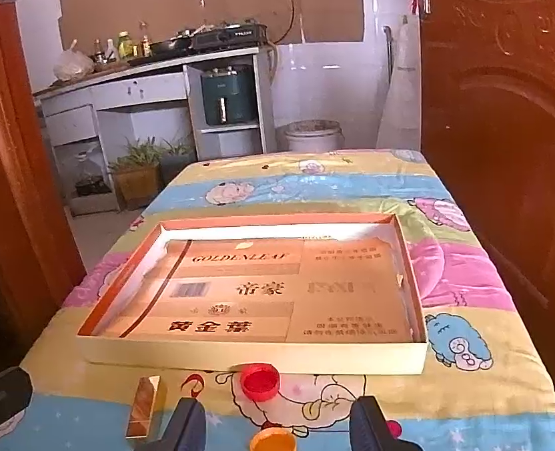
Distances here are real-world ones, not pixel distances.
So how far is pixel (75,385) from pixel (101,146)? ~1.93 m
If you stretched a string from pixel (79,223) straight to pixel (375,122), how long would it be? ~1.74 m
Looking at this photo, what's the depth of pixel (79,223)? ~2.08 m
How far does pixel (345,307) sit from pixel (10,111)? ~0.41 m
